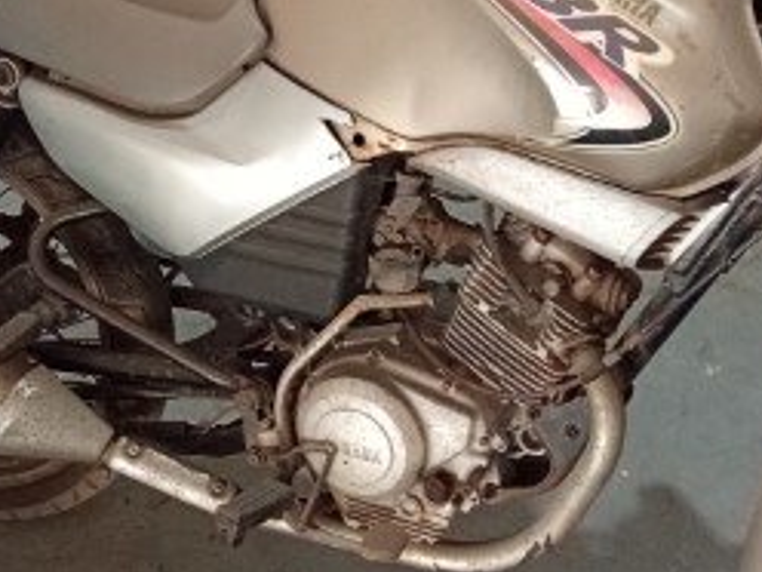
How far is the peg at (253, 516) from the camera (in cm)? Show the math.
Endpoints: (219, 536), (289, 484)
Real size ≈ 8.8 cm
Size in pixels = √((289 − 219)² + (536 − 484)²) = 87 px
Focal length ≈ 1480 px
Distance from the camera = focal length × real size / size in pixels = 1480 × 8.8 / 87 = 149.7 cm
